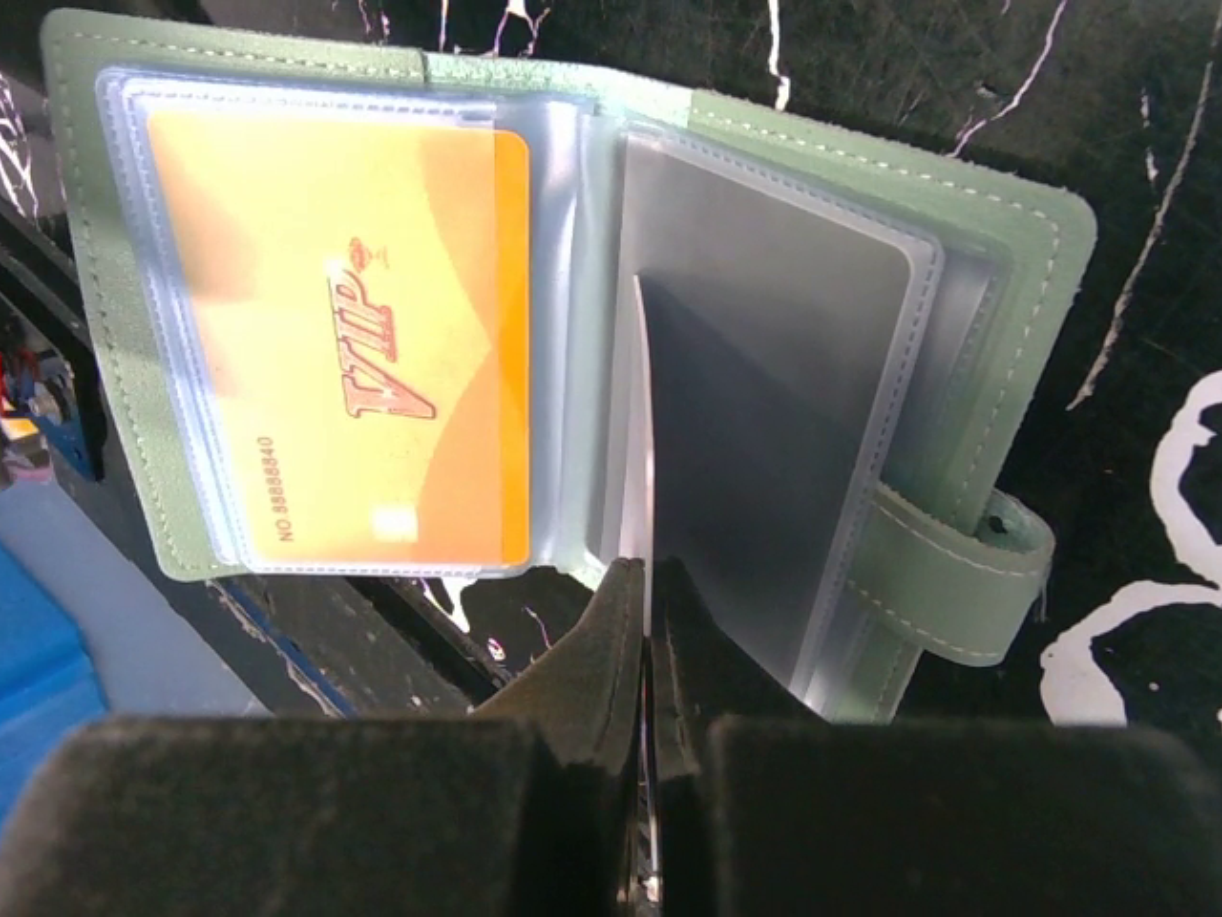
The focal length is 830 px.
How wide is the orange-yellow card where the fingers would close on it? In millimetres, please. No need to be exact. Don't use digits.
Fifty-four millimetres
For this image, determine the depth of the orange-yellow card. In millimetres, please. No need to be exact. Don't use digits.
One hundred twenty-seven millimetres
